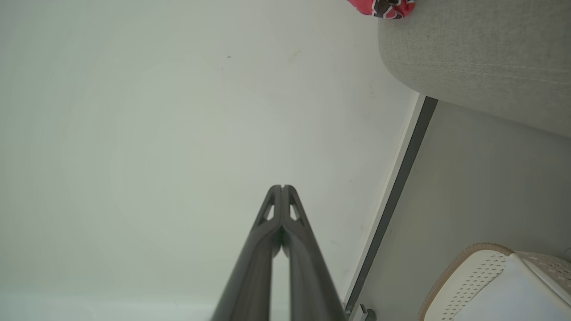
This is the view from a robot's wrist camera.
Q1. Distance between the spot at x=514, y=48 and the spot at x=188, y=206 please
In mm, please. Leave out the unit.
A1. 803

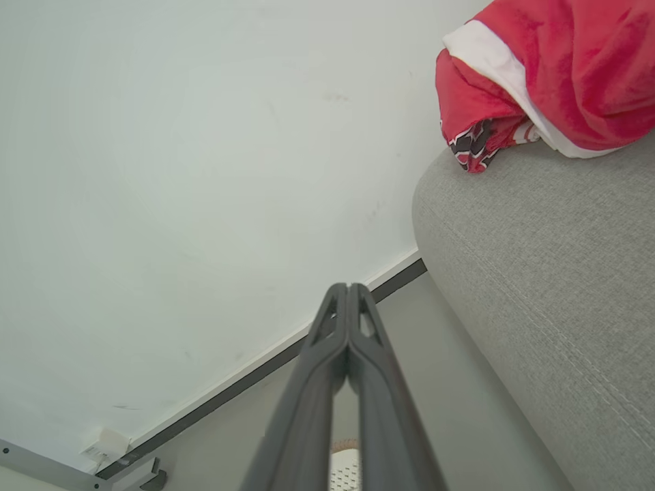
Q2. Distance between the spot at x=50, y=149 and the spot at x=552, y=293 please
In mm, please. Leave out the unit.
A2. 755

